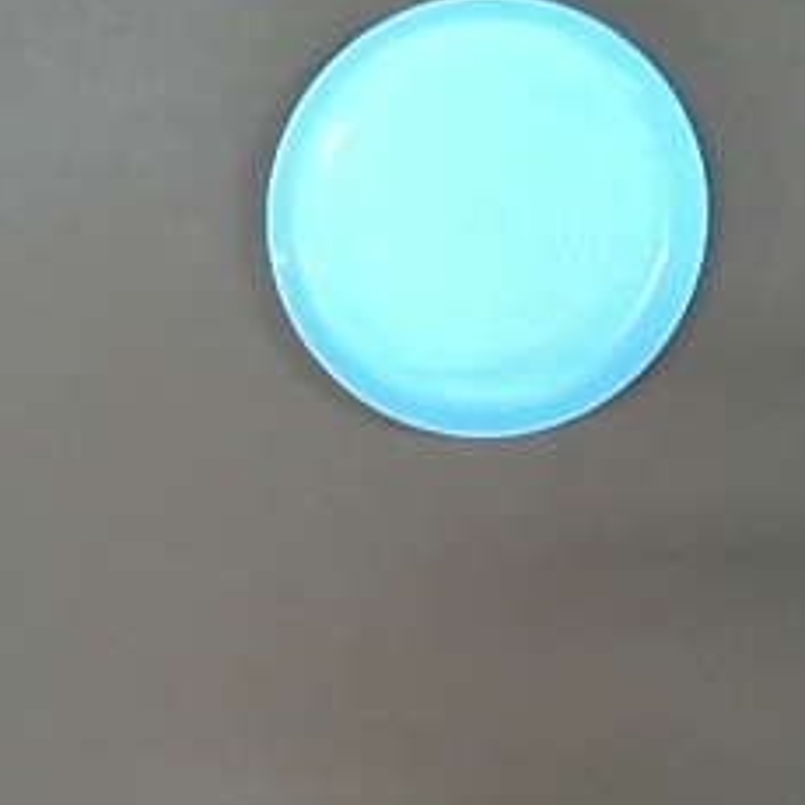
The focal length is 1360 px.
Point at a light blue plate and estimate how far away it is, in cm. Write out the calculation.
Position in the image: (491, 169)
Edges: (330, 372), (645, 58)
Size in pixels = sqrt((645 - 330)^2 + (372 - 58)^2) = 445 px
True size ≈ 18.6 cm
Distance from the camera = focal length * true size / size in pixels = 1360 * 18.6 / 445 = 56.8 cm
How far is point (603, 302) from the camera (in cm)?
58.6
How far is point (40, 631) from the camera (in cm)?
63.6
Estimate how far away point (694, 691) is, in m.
0.63
